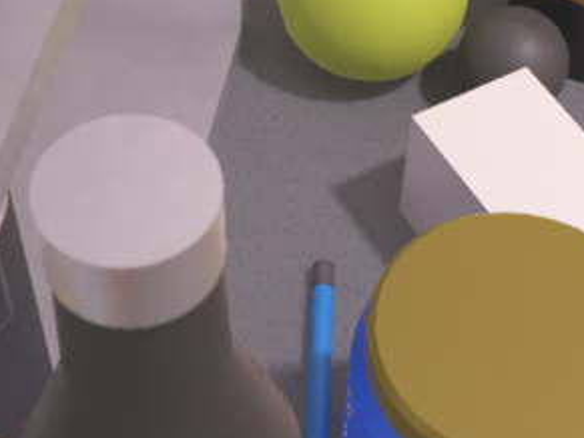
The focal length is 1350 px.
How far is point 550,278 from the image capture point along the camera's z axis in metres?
0.357

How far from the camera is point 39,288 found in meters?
0.458

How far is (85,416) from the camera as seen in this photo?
0.245m

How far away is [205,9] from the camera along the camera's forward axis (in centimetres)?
52.4
